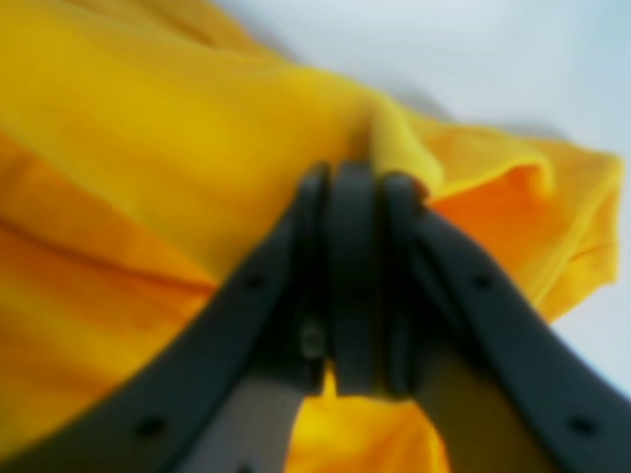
Looking at the surface at 183,2 and the surface at 275,287, the one further back is the surface at 183,2.
The surface at 509,472 appears at a camera distance of 64 mm.
The estimated distance from the surface at 590,220 to the surface at 183,2 is 188 mm.
The estimated depth of the surface at 217,29 from the camera is 232 mm.
The photo places the surface at 590,220 at a depth of 205 mm.
